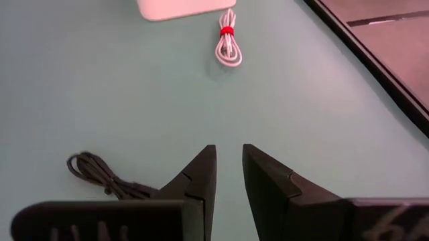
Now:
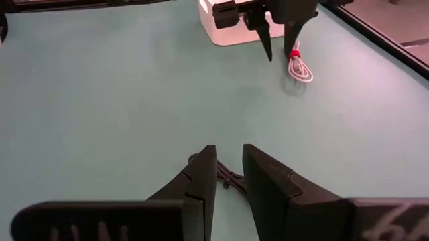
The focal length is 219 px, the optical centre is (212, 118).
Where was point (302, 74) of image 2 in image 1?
[229, 57]
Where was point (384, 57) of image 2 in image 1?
[328, 38]
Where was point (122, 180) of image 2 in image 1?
out of view
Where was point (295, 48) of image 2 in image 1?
[229, 24]
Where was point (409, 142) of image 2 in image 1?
[329, 137]
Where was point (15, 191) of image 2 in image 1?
out of view
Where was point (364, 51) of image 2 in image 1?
[310, 29]
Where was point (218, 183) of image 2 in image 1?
[101, 188]
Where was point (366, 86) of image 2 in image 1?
[300, 72]
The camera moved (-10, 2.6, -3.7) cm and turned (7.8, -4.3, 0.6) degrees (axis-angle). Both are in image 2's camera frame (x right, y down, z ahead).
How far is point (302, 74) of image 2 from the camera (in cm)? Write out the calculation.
Match in image 1: (229, 57)
Lens distortion: small
With the camera's turn undone = (229, 57) rotated by (-7.8, 4.3, -0.6) degrees = (244, 88)
Parallax in x = 244 − 302 = -58 px
Pixels from centre = 244 − 212 = 32 px
Depth = (focal length × move right − pixels from centre × move ahead) / parallax = (219 × (-10) − 32 × (-3.7)) / (-58) = (-2190 − (-118.4)) / (-58) = -2071.6 / (-58) = 35.7 cm
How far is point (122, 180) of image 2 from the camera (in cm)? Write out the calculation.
Match in image 1: out of view, so can't triangulate
Estimated depth ≈ 24.9 cm
